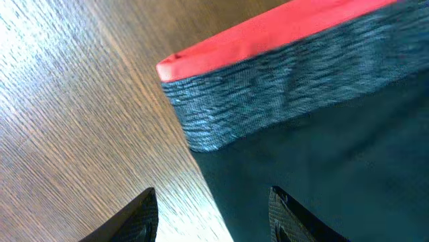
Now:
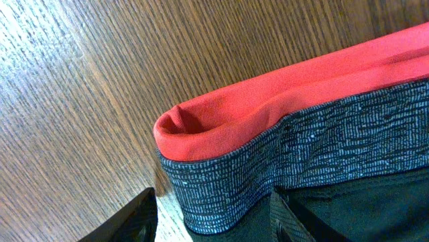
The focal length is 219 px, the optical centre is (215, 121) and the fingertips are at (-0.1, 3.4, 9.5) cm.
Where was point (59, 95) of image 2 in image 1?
[84, 58]
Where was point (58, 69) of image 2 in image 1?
[81, 37]
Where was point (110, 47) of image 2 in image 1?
[118, 15]
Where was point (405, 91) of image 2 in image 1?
[352, 24]
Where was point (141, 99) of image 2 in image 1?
[146, 55]
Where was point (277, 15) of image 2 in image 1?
out of view
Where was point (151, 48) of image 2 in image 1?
[150, 13]
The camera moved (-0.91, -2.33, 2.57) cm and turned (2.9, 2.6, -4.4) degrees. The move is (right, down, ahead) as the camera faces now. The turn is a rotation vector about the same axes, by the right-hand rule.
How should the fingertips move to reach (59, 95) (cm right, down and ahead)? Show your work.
Same point in image 1: (84, 58)
Lens distortion: small
Corrected for the turn = (84, 58) rotated by (-2.9, -2.6, 4.4) degrees = (77, 58)
Disparity in y = 58 - 95 = -37 px
Pixels from centre = 58 - 121 = -63 px
Depth = (focal length * move down - pixels from centre * move ahead) / disparity = (219 * (-2.33) - (-63) * 2.57) / (-37) = (-510.27 - (-161.91)) / (-37) = -348.36 / (-37) = 9.4 cm
Right of the camera = (x - centre x) * depth / focal length = (59 - 215) * 9.4 / 219 = -6.7 cm
Down from the camera = (y - centre y) * depth / focal length = (95 - 121) * 9.4 / 219 = -1.1 cm
Offset = (right, down, depth) - fingertips = (-6.7, -1.1, 9.4) - (-0.1, 3.4, 9.5) = (-6.6, -4.5, -0.1) cm
If I closed now, would that point be between the fingertips? no
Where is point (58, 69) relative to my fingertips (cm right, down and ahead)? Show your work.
Same point in image 1: (81, 37)
Lens distortion: small
Corrected for the turn = (81, 37) rotated by (-2.9, -2.6, 4.4) degrees = (76, 37)
Disparity in y = 37 - 69 = -32 px
Pixels from centre = 37 - 121 = -84 px
Depth = (focal length * move down - pixels from centre * move ahead) / disparity = (219 * (-2.33) - (-84) * 2.57) / (-32) = (-510.27 - (-215.88)) / (-32) = -294.39 / (-32) = 9.2 cm
Right of the camera = (x - centre x) * depth / focal length = (58 - 215) * 9.2 / 219 = -6.6 cm
Down from the camera = (y - centre y) * depth / focal length = (69 - 121) * 9.2 / 219 = -2.2 cm
Offset = (right, down, depth) - fingertips = (-6.6, -2.2, 9.2) - (-0.1, 3.4, 9.5) = (-6.5, -5.6, -0.3) cm
If I closed now, would that point be between the fingertips? no
